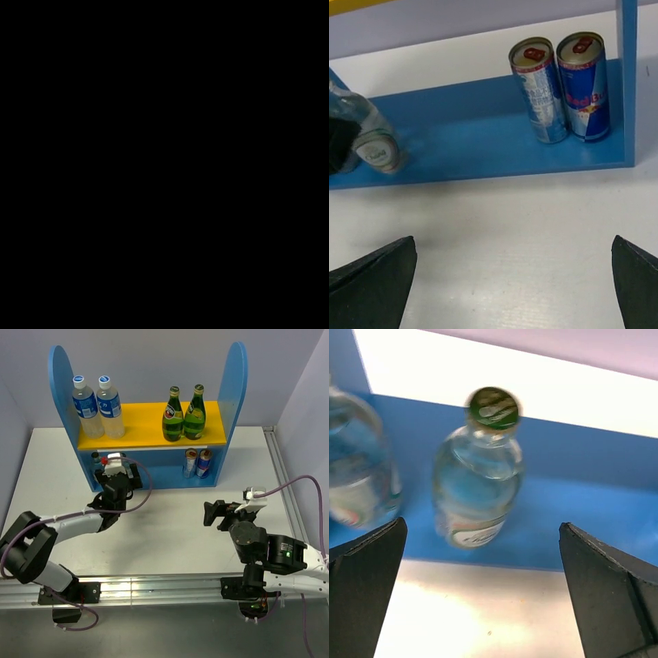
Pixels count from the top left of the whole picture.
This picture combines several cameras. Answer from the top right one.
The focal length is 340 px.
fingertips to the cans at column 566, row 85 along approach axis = 273 millimetres
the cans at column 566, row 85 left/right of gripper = Right
